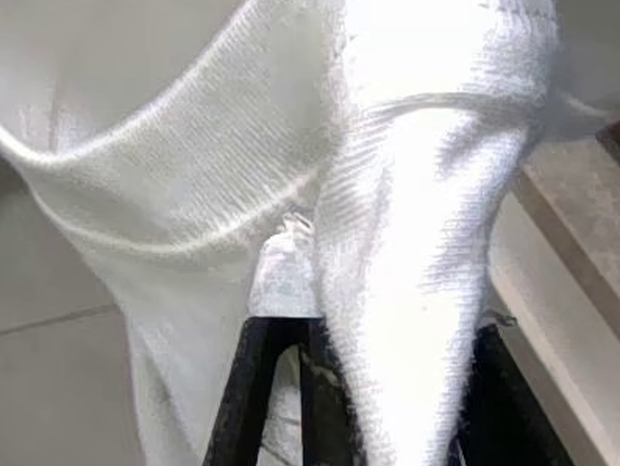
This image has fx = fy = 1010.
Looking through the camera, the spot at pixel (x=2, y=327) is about 1.27 metres away.
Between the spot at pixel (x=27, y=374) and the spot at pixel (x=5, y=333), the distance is 0.08 metres.
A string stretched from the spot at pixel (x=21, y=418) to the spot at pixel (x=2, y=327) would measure 0.15 metres.
